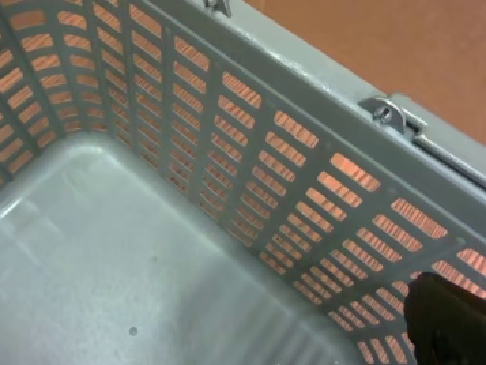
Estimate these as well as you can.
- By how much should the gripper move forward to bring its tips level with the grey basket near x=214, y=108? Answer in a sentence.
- To be level with the grey basket near x=214, y=108, the gripper must still advance 18.7 cm.
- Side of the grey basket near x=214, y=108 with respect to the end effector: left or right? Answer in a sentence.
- Relative to my fingers, the grey basket near x=214, y=108 is on my right.
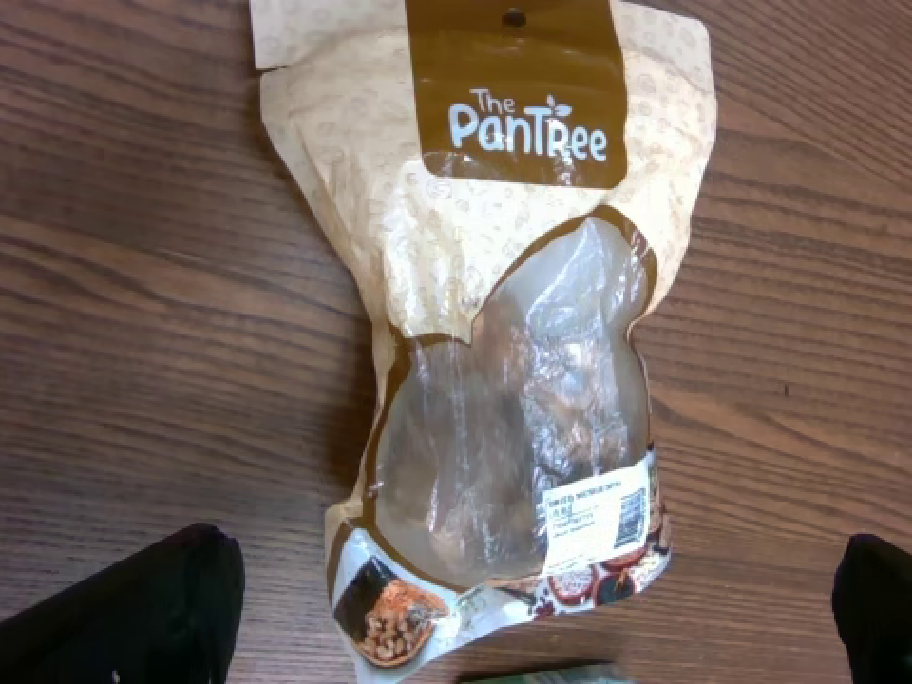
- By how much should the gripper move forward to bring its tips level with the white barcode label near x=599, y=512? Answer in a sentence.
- To be level with the white barcode label near x=599, y=512, the gripper must still advance 9.8 cm.
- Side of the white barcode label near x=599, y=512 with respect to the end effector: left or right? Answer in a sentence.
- Relative to my fingers, the white barcode label near x=599, y=512 is on my right.
